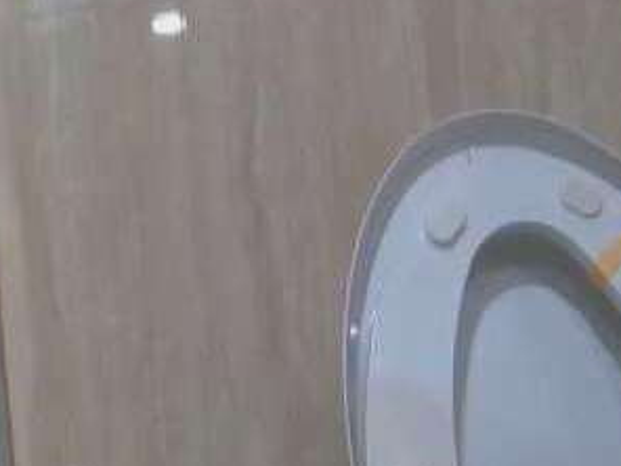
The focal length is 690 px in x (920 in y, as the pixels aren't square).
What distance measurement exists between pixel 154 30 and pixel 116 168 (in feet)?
0.494

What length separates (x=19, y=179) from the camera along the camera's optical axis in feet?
2.823

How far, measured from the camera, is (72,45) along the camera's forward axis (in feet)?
2.918

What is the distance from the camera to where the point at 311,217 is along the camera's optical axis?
90.0cm

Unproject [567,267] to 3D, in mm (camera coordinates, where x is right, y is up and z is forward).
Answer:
(240, -26, 683)

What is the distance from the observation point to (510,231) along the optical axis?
668 millimetres

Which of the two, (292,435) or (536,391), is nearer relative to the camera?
(536,391)

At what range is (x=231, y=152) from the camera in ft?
2.954

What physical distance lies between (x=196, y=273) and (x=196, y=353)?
0.078 metres

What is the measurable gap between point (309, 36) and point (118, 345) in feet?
1.311

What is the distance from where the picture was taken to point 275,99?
91.7 cm

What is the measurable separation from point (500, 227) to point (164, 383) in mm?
429

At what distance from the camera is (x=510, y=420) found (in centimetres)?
65.6

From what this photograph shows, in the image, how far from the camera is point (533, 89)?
37.96 inches

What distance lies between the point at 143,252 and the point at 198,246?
0.072 metres

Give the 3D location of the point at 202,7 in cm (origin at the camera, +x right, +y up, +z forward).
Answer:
(-15.1, 22.7, 91.7)

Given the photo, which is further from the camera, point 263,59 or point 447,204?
point 263,59

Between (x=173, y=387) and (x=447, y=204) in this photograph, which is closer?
(x=447, y=204)

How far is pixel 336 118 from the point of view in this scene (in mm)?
924

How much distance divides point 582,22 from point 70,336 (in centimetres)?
75.2

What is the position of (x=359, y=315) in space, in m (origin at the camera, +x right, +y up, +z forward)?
(0.041, -0.058, 0.638)
